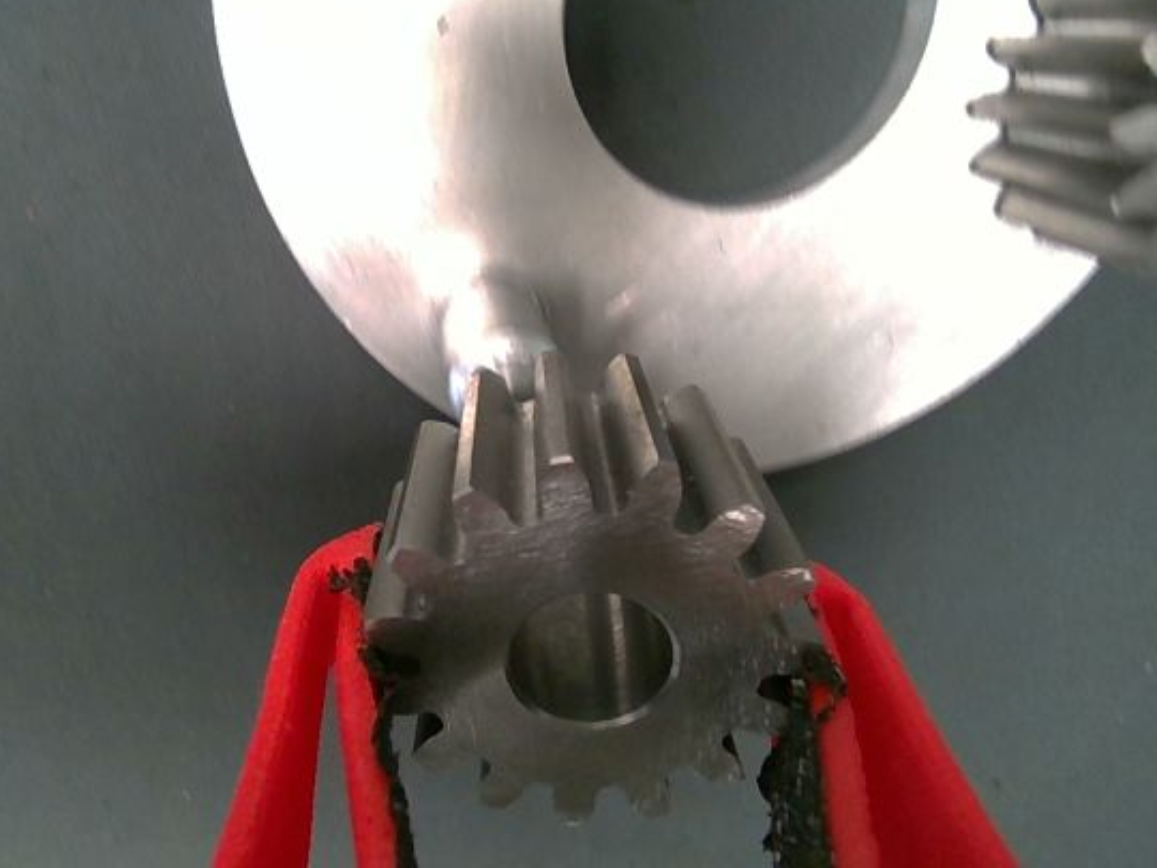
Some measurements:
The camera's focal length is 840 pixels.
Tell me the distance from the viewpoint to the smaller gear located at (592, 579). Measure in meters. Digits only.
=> 0.074
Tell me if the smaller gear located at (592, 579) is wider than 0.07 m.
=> No.
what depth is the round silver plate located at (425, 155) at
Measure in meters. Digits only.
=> 0.114
